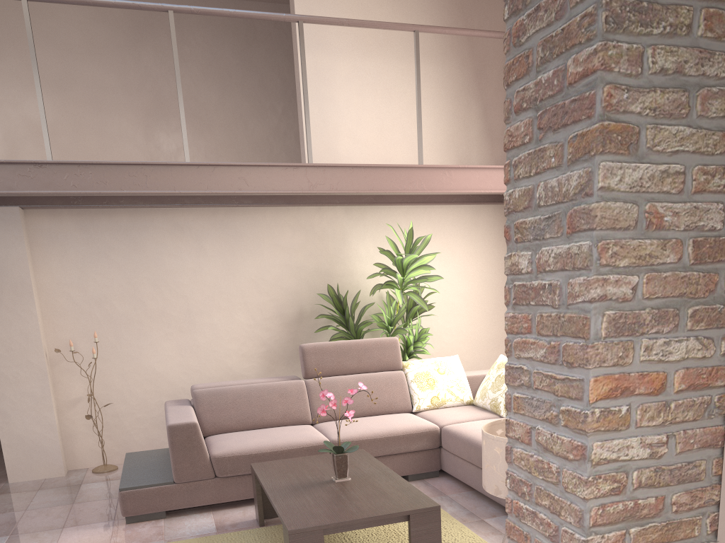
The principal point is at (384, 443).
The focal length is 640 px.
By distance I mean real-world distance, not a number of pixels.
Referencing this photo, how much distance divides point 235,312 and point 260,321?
0.22m

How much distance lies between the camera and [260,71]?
22.2 ft

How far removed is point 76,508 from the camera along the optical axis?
426 centimetres

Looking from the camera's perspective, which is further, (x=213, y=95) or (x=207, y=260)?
(x=213, y=95)

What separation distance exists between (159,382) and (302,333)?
128cm

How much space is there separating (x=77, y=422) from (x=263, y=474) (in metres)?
2.48

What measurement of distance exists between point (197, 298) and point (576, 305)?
14.4 ft

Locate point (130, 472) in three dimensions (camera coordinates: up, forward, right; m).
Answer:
(-0.20, 4.20, -1.66)

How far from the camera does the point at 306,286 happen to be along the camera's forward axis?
557cm

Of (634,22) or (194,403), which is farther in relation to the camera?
(194,403)

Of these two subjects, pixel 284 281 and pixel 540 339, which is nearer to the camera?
pixel 540 339

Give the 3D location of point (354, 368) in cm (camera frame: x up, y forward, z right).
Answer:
(56, 488, -23)

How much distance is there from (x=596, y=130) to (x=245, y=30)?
21.8 ft

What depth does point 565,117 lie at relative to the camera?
1.45 meters

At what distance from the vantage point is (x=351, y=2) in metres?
5.31

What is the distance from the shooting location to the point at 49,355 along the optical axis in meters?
5.04

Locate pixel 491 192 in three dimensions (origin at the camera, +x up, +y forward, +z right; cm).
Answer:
(202, 517, 87)

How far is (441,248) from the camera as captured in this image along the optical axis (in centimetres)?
590

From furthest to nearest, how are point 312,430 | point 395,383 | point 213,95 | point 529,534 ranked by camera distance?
point 213,95
point 395,383
point 312,430
point 529,534

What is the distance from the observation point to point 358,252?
566cm

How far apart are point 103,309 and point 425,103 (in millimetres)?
3296

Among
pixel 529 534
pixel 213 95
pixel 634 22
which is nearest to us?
pixel 634 22

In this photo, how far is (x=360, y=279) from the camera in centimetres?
572
